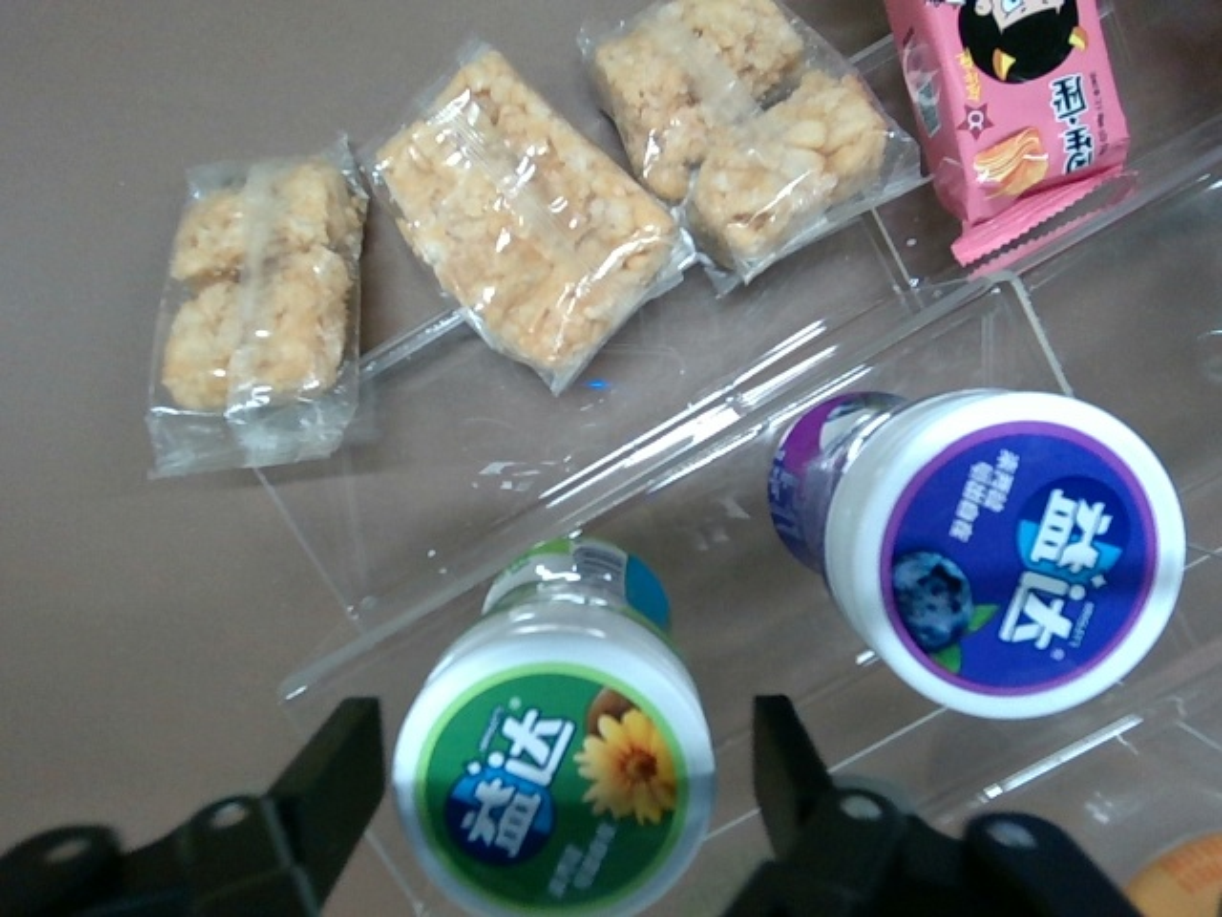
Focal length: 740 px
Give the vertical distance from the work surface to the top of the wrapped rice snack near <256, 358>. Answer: 5.1 cm
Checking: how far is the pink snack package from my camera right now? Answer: 21.2 cm
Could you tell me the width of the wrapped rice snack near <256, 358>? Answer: 6.6 cm
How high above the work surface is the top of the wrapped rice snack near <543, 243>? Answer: 5.3 cm
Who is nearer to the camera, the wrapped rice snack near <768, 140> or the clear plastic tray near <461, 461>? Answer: the wrapped rice snack
